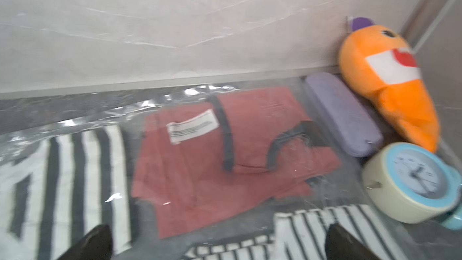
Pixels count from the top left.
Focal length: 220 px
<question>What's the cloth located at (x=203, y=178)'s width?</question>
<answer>approx. 0.185 meters</answer>
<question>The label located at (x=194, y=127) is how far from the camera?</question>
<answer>approx. 0.374 meters</answer>
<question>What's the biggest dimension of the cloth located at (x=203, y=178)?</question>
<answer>approx. 0.289 meters</answer>
